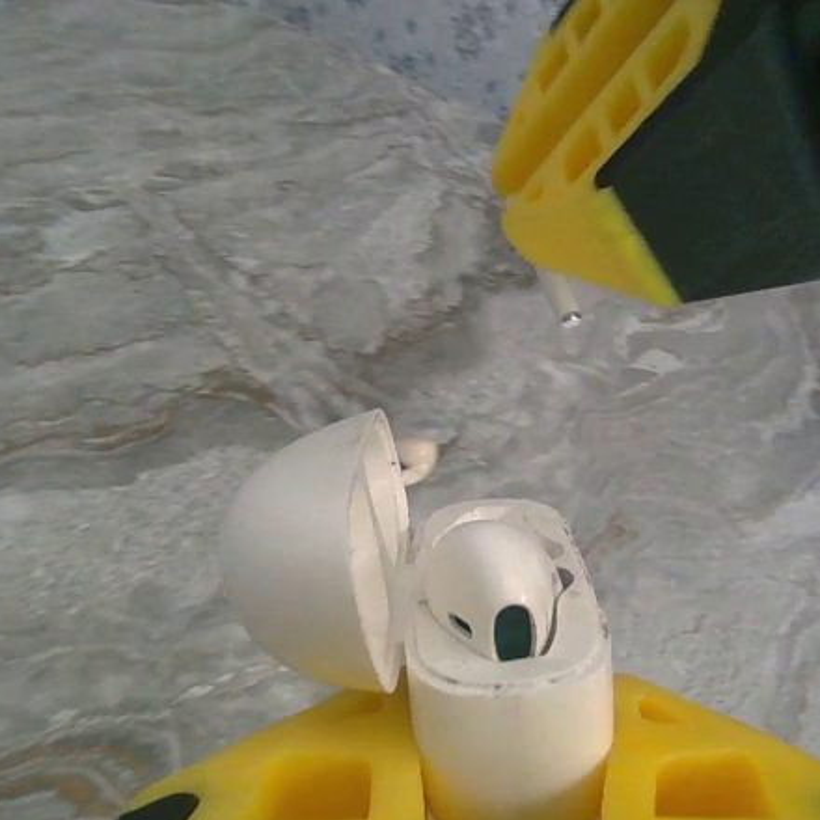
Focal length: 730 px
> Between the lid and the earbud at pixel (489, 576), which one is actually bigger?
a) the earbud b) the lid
b
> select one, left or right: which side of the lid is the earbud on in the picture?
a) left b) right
b
